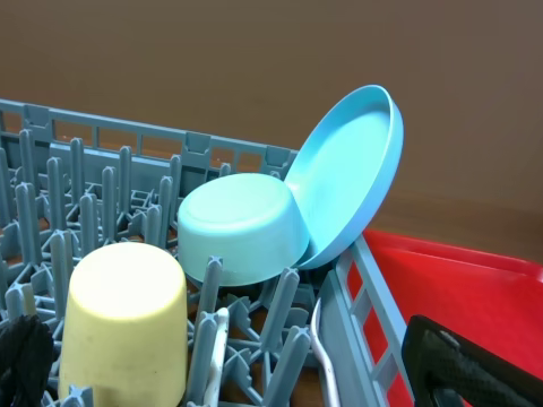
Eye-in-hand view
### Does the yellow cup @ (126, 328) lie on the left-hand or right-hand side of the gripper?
Left

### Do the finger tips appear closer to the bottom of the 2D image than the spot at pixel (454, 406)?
No

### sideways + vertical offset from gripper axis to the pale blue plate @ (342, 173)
109 mm to the right, 56 mm down

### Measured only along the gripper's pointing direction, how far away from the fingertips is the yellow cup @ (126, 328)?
~52 mm

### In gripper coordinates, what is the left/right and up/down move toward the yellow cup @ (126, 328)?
45 mm to the left, 50 mm down

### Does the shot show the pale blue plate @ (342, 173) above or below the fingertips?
Above

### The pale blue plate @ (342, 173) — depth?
~352 mm

